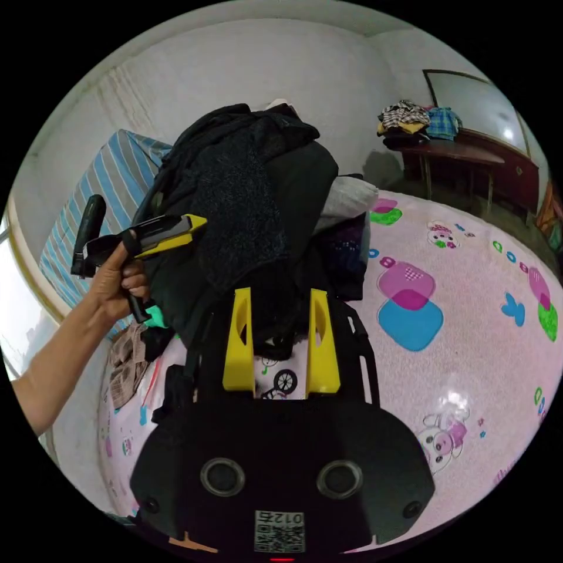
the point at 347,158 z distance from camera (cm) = 157.7
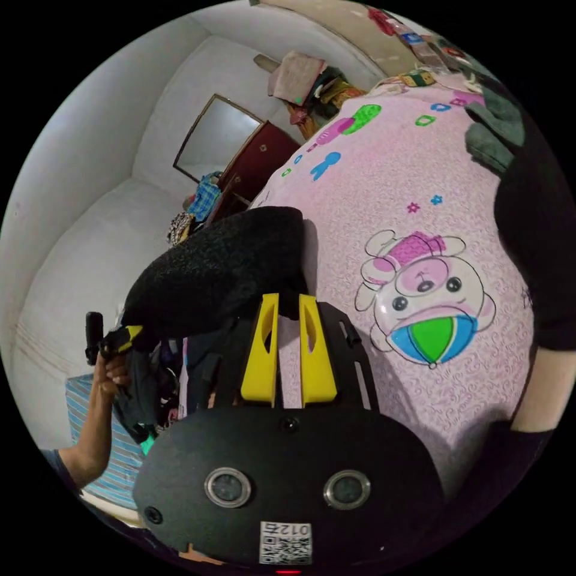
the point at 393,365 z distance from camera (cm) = 12.7
